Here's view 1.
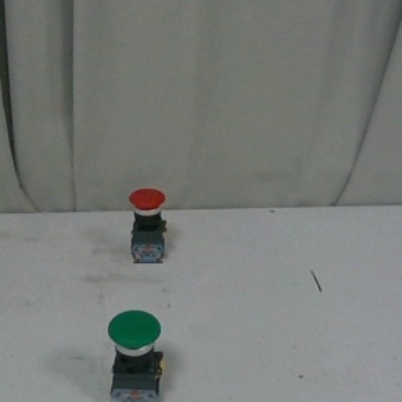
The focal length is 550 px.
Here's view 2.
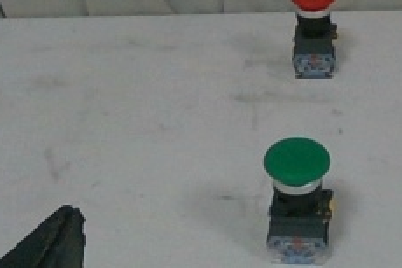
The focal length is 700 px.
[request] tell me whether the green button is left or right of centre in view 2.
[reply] right
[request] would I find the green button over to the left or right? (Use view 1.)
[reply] left
